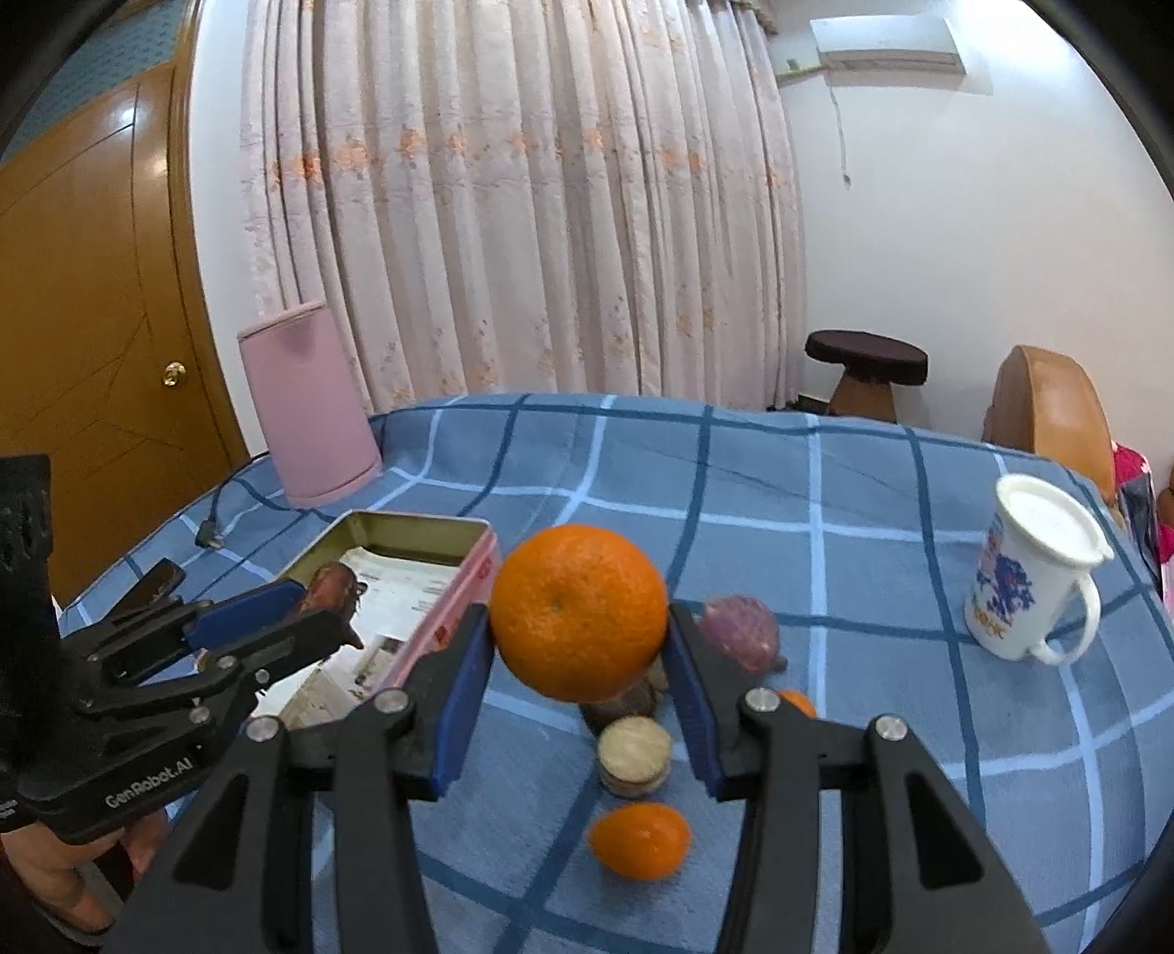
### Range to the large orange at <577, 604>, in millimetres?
100 millimetres or so.

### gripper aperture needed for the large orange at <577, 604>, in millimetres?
Looks like 44 millimetres.

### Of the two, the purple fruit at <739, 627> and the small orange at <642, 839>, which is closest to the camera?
the small orange

